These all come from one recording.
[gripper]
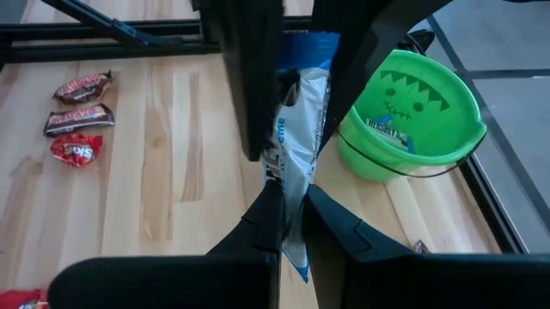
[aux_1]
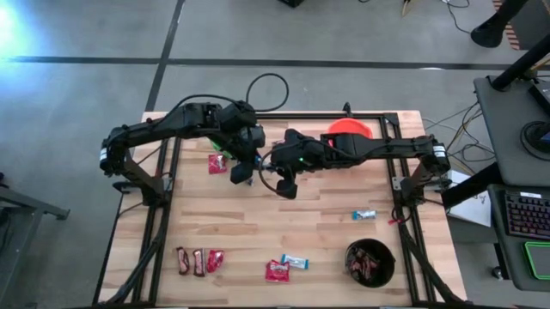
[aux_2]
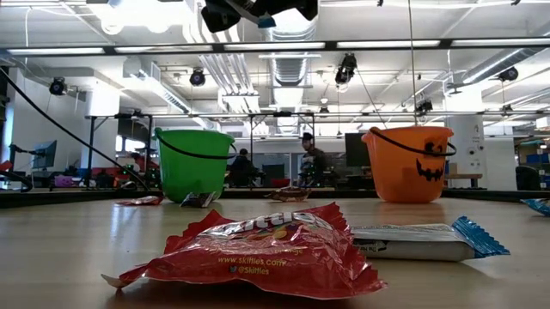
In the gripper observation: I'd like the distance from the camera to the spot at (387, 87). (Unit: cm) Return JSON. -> {"value_cm": 41.2}
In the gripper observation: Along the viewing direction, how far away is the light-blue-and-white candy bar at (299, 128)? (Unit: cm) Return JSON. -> {"value_cm": 9.4}
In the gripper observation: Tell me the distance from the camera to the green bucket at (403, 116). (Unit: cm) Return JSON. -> {"value_cm": 43.3}
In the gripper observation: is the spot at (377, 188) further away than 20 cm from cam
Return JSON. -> {"value": true}
